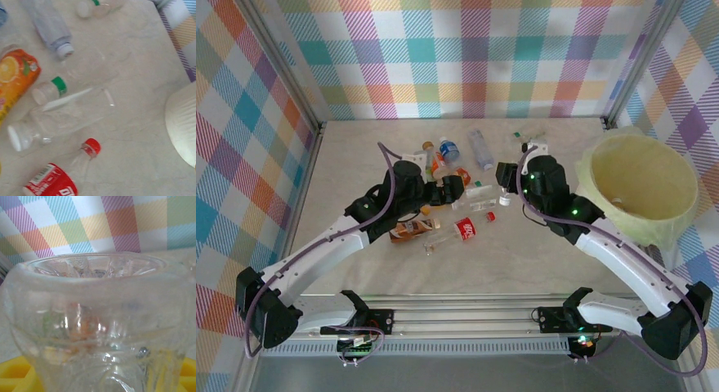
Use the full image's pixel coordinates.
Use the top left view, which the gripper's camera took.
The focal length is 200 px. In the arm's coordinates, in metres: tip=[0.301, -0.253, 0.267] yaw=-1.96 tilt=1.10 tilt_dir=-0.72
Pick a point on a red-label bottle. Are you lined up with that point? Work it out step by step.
Red-label bottle: at (51, 185)
Going straight down, the gripper lands at: (3, 190)
Gap right in the image ≈ 0.047 m
Gap up in the image ≈ 0.003 m
Image right, in the arm's axes = (cos(yaw), sin(yaw)) = (cos(-1.96), sin(-1.96)) = (-0.379, -0.925)
Image up, in the arm's axes = (-sin(yaw), cos(yaw)) = (0.925, -0.379)
Move = gap right · image right + gap up · image up = 0.047 · (-0.379, -0.925) + 0.003 · (0.925, -0.379) = (-0.015, -0.045) m
Target = tip + move = (0.301, -0.253) + (-0.015, -0.045) = (0.286, -0.298) m
Distance to move = √((-0.015)² + (-0.045)²) = 0.047 m
Lined up (within 0.02 m)? 0.047 ≥ 0.02, so no
